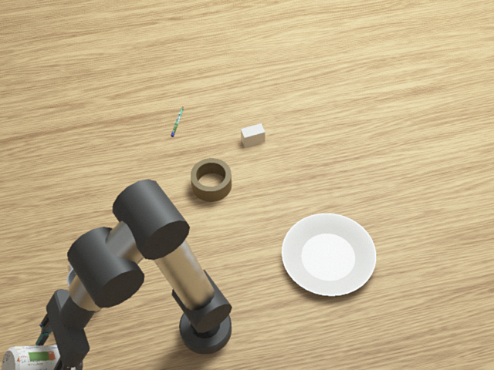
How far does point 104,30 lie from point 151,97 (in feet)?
1.059

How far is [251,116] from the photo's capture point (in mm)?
1979

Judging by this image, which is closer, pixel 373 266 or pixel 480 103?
pixel 373 266

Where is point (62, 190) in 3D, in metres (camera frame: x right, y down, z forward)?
(-0.478, 0.013, 1.846)

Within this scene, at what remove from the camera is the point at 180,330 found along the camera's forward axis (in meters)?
1.585

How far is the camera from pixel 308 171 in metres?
1.869

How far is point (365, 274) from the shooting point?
1.673 metres

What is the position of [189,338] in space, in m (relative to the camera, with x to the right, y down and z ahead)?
(-0.127, 0.340, 1.570)

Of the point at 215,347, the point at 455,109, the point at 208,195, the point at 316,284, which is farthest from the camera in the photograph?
the point at 455,109

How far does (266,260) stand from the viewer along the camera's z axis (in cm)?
171.9

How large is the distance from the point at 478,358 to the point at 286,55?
1.023 meters

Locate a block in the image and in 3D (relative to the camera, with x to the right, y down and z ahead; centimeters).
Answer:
(252, 135), at (1.5, -13.2, 188.5)

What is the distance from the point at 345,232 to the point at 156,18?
3.105 feet

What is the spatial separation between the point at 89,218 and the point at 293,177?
0.535 m

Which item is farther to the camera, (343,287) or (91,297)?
(343,287)

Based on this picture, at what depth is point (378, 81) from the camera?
204.9cm

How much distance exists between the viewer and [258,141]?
6.280ft

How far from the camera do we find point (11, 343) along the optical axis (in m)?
1.607
